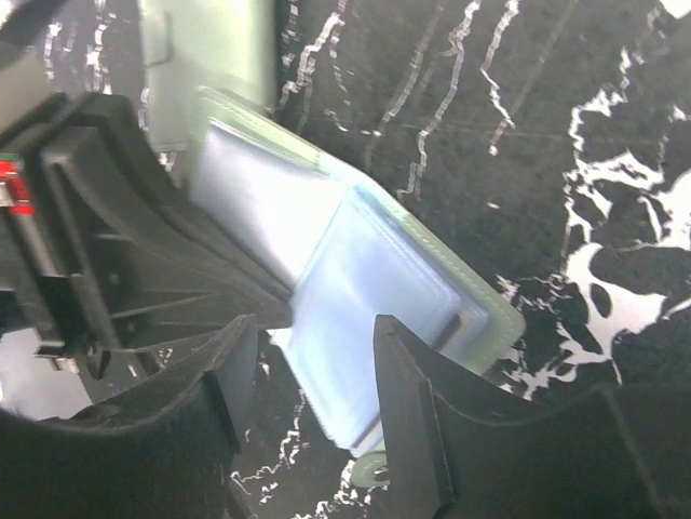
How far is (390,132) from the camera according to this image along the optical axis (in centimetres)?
17.9

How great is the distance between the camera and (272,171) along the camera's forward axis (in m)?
0.198

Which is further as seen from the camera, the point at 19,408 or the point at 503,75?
the point at 19,408

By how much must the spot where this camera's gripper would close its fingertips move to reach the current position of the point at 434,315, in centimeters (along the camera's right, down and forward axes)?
(4.1, -0.1, 1.8)

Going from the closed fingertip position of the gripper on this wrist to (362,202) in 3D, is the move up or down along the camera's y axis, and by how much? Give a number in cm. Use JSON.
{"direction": "up", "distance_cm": 4.2}

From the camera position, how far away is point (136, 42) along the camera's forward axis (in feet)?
0.969

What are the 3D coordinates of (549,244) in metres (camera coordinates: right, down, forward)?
(0.063, -0.004, 0.148)

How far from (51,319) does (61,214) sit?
0.047m

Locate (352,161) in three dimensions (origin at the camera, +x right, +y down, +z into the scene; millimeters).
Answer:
(3, -40, 193)

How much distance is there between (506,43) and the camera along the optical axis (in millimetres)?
147

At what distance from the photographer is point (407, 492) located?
98mm

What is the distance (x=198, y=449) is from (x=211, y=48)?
0.178 metres

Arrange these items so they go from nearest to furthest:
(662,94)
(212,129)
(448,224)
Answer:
(662,94) < (448,224) < (212,129)

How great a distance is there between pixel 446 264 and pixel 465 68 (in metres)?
0.065

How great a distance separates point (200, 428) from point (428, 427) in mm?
39

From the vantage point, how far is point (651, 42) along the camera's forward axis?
0.405 feet

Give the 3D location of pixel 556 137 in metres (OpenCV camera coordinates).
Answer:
(0.062, -0.036, 0.142)

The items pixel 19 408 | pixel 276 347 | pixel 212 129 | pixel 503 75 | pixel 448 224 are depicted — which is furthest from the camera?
pixel 19 408

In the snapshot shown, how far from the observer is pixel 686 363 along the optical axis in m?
0.129

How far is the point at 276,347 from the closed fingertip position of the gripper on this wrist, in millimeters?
104

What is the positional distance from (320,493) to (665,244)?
0.195m

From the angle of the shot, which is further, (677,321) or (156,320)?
(156,320)

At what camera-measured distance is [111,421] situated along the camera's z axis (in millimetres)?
64

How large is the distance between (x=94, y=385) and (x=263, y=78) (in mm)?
385

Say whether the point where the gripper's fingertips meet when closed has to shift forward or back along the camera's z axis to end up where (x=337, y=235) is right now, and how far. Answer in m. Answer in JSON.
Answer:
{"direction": "forward", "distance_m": 0.043}

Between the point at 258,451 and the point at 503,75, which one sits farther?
the point at 258,451

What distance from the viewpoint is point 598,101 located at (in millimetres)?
133
